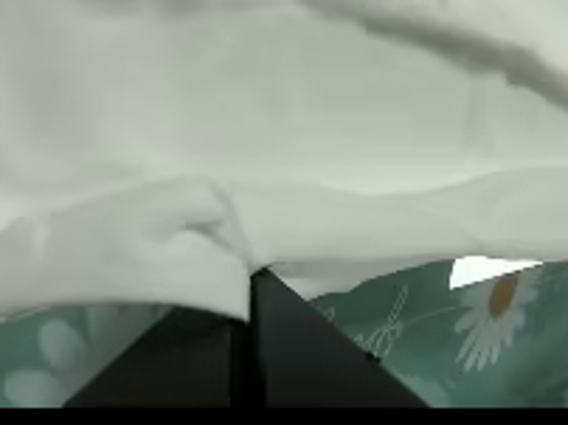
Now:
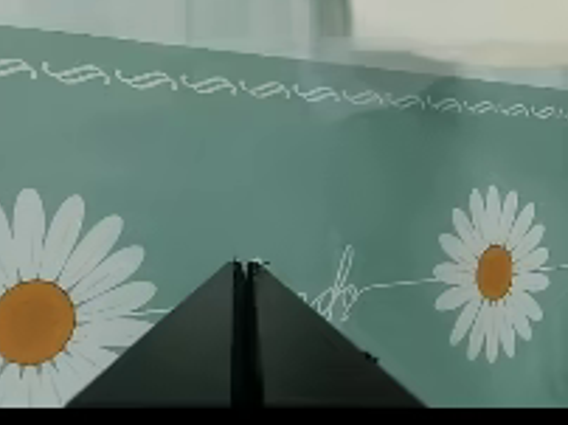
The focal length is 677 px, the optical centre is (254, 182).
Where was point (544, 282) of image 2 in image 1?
[533, 297]
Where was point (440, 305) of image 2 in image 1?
[458, 327]
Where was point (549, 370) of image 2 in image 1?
[514, 370]
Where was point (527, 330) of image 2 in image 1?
[509, 340]
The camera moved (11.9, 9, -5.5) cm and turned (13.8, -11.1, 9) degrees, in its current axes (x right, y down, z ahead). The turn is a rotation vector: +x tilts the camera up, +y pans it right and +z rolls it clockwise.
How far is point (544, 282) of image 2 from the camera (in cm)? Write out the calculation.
Match in image 1: (533, 297)
Lens distortion: small
Corrected for the turn = (533, 297) rotated by (-13.8, 11.1, -9) degrees = (762, 433)
Parallax in x = 762 - 544 = 218 px
Pixels from centre = 762 - 254 = 508 px
Depth = (focal length * move right - pixels from centre * move ahead) / parallax = (677 * 11.9 - 508 * (-5.5)) / 218 = (8056.3 - (-2794)) / 218 = 10850.3 / 218 = 49.8 cm
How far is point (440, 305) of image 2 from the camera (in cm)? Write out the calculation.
Match in image 1: (458, 327)
Lens distortion: small
Corrected for the turn = (458, 327) rotated by (-13.8, 11.1, -9) degrees = (676, 480)
Parallax in x = 676 - 440 = 236 px
Pixels from centre = 676 - 254 = 422 px
Depth = (focal length * move right - pixels from centre * move ahead) / parallax = (677 * 11.9 - 422 * (-5.5)) / 236 = (8056.3 - (-2321)) / 236 = 10377.3 / 236 = 44.0 cm
